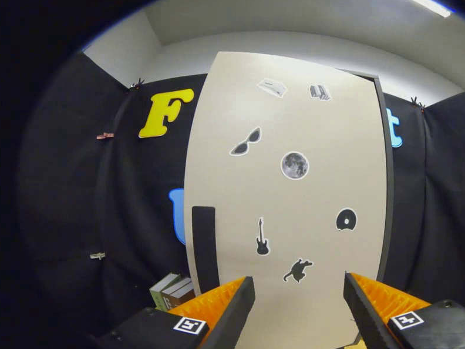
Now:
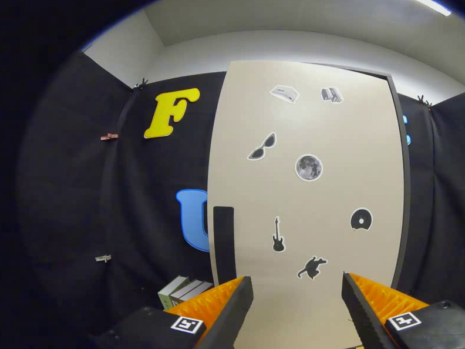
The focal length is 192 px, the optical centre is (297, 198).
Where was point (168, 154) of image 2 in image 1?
[162, 154]
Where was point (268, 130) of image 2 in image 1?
[253, 124]
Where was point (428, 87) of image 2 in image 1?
[423, 89]
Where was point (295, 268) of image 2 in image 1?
[283, 270]
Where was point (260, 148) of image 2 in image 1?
[244, 143]
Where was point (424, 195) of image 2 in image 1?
[416, 196]
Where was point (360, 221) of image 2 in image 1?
[346, 221]
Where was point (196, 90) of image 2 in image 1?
[190, 91]
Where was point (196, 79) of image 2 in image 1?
[191, 80]
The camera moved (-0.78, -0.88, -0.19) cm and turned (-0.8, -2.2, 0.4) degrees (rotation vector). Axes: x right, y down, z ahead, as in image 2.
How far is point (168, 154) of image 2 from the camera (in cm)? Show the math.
In image 1: (162, 154)
Lens distortion: too large to triangulate
Depth by eye ≈ 75.2 cm
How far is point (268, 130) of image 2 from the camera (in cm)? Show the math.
In image 1: (253, 124)
Lens distortion: too large to triangulate
Depth by eye ≈ 25.3 cm
